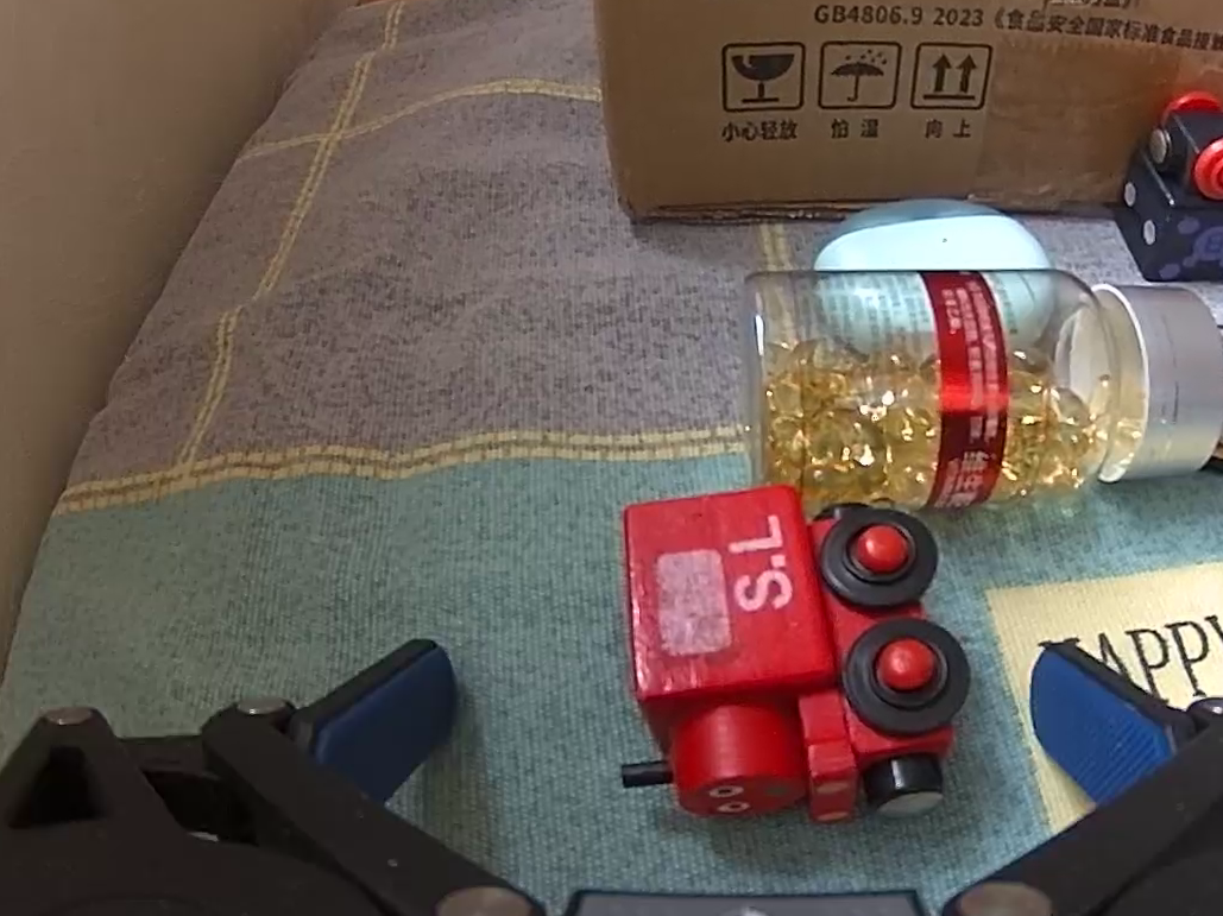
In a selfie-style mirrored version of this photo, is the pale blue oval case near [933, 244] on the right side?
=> no
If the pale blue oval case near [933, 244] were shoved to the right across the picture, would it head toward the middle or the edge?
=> the edge
